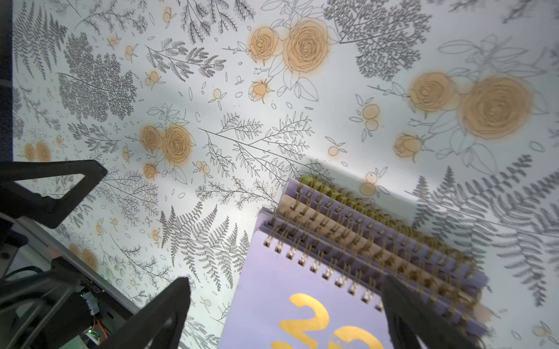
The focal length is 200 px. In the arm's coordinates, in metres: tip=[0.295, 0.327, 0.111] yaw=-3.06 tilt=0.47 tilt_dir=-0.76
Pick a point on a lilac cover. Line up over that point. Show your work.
Lilac cover: at (274, 278)
Going straight down, the gripper lands at: (299, 253)
Offset right in the image ≈ -0.018 m
Offset up in the image ≈ -0.020 m
Image right, in the arm's axes = (cos(yaw), sin(yaw)) = (cos(-3.06), sin(-3.06)) = (-0.997, -0.082)
Image up, in the arm's axes = (-sin(yaw), cos(yaw)) = (0.082, -0.997)
Move = offset right * image right + offset up * image up = -0.018 * (-0.997, -0.082) + (-0.020) * (0.082, -0.997) = (0.016, 0.021) m
Target = tip + move = (0.295, 0.327) + (0.016, 0.021) = (0.311, 0.348) m
Distance to move = sqrt(0.016^2 + 0.021^2) = 0.026 m
Lined up already (within 0.02 m)? 0.026 >= 0.02, so no
